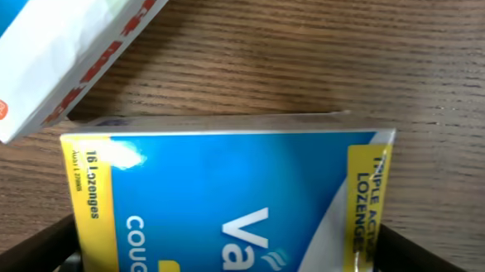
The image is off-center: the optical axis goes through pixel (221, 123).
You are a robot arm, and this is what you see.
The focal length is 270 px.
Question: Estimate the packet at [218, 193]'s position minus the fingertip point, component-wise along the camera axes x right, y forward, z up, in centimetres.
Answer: (0.1, -3.2, 1.7)

